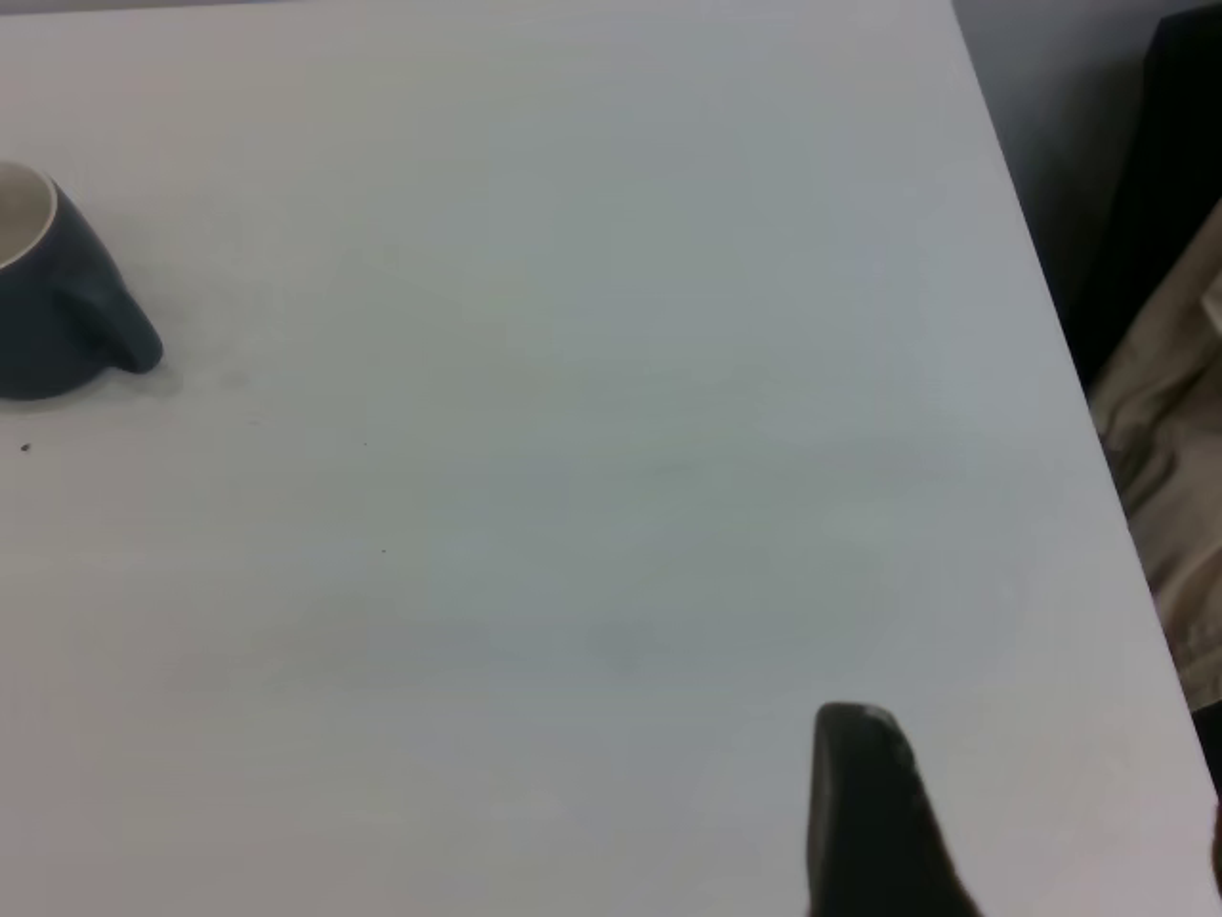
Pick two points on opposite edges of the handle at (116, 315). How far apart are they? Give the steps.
Actual span ≈ 2.3 cm
Endpoints: (95, 331), (134, 304)
Span in the image = sqrt((134 - 95)^2 + (331 - 304)^2) = 47 px
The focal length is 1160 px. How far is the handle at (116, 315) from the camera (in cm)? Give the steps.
Depth = focal length * actual span / span in the image = 1160 * 2.3 / 47 = 56.8 cm
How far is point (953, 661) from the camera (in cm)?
50.5
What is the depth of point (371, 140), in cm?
68.7
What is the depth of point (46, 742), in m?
0.493
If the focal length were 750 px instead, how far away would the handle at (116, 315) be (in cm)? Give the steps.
Depth = focal length * actual span / span in the image = 750 * 2.3 / 47 = 36.7 cm
